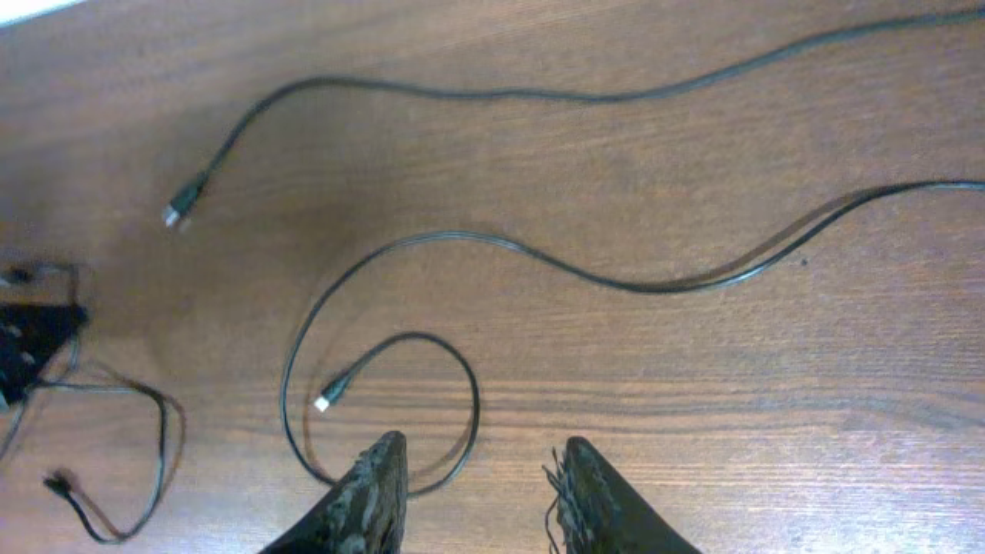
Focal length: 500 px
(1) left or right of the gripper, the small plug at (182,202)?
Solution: left
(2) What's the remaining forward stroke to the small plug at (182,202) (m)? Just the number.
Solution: 0.312
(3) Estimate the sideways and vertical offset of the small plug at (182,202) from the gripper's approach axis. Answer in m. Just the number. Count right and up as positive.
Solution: -0.247, -0.040
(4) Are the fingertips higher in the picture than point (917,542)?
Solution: yes
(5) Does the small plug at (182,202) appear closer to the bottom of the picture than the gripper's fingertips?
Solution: no
